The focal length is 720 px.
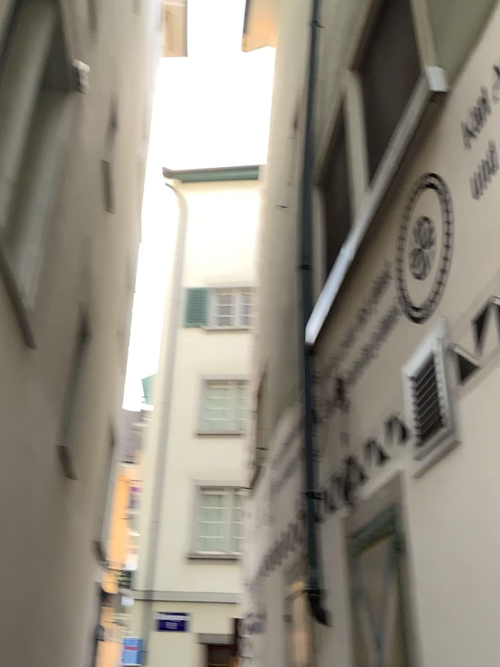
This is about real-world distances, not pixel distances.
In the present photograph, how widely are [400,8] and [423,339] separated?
197 centimetres

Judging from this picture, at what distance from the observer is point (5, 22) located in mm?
4256

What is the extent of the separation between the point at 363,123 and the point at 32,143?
86.1 inches

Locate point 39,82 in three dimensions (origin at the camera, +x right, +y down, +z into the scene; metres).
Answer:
(-1.40, -1.67, 4.79)

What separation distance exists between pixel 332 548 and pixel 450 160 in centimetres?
272

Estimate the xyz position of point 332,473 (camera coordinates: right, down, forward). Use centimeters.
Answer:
(56, 96, 494)

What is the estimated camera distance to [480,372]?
2.65m

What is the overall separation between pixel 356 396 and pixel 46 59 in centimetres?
299

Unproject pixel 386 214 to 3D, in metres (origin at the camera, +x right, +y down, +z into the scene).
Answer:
(0.73, -0.63, 3.86)

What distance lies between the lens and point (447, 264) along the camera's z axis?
3064 millimetres

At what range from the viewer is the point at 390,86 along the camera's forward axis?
4.07 meters

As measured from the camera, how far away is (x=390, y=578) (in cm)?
358

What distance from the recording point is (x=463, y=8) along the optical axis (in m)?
3.00

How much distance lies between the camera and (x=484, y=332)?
2647 mm

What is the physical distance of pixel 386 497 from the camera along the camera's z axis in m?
3.70

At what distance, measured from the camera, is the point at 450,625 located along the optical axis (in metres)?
2.77
